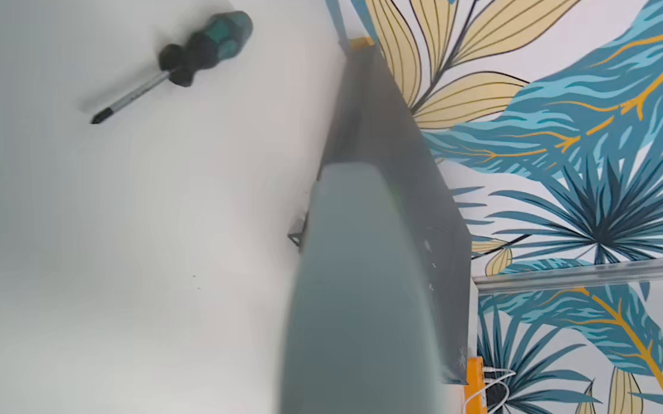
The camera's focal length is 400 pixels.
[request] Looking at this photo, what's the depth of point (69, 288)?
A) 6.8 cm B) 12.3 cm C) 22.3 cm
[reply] C
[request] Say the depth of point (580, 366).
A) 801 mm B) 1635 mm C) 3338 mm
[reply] A
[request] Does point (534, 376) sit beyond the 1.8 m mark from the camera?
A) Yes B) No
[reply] B
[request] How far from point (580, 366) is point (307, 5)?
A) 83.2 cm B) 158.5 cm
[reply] A
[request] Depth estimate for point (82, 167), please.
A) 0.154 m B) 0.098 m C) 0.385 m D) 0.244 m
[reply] D
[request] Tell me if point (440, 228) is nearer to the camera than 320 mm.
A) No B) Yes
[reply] A
